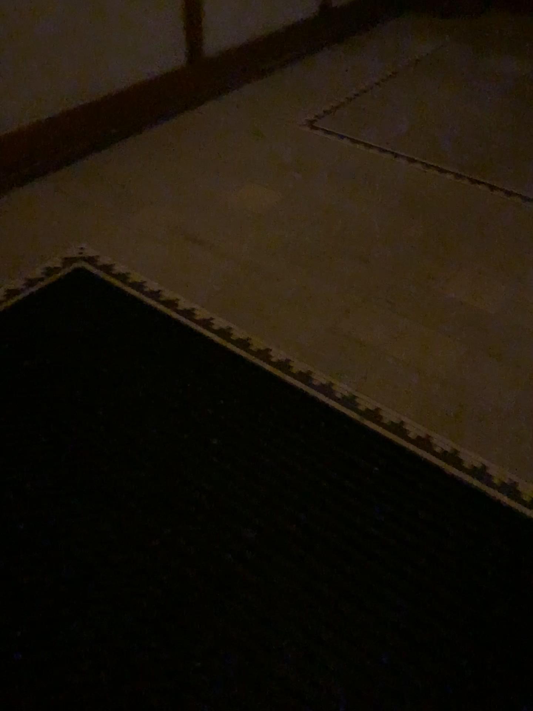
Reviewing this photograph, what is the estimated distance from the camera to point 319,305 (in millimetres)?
2045

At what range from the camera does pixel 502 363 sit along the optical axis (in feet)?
6.15

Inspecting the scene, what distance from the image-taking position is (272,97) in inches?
133

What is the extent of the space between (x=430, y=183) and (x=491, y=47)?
7.15 ft

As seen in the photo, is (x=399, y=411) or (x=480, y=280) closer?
(x=399, y=411)

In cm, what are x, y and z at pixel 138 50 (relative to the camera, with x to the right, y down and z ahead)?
(-60, -141, 280)

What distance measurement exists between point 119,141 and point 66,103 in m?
0.33

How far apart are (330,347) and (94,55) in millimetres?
1779

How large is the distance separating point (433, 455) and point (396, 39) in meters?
3.65

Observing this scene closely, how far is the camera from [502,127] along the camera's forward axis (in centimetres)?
320

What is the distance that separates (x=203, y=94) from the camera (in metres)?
3.25

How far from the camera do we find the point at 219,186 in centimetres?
260

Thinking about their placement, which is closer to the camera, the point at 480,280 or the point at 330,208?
the point at 480,280

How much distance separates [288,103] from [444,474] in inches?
98.1

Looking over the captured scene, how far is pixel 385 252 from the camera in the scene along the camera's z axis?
2297 millimetres

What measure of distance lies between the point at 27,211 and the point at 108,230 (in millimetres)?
373

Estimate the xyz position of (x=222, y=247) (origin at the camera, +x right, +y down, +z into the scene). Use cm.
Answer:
(-17, -39, 226)

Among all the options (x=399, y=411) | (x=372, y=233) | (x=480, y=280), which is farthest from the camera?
(x=372, y=233)

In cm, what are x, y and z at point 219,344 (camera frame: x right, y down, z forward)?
(-15, -1, 187)

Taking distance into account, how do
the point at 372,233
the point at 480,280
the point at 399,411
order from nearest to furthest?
1. the point at 399,411
2. the point at 480,280
3. the point at 372,233

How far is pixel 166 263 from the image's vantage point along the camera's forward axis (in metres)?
2.17

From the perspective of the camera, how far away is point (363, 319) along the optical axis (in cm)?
200
